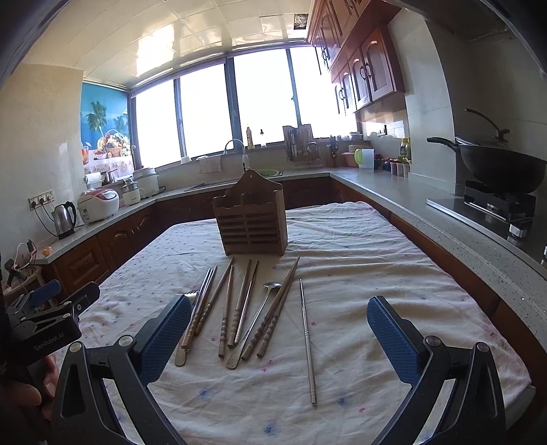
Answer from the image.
what depth is the spot at pixel 165,214 at
I need it in inches. Roughly is fine.
Depth: 63 inches.

Order the spot at pixel 350,391 and the spot at pixel 436,254 by distance to the camera: which is closest?
I'd say the spot at pixel 350,391.

Figure out whether the spot at pixel 148,85 or the spot at pixel 146,215 is nearer the camera.
The spot at pixel 146,215, it seems.

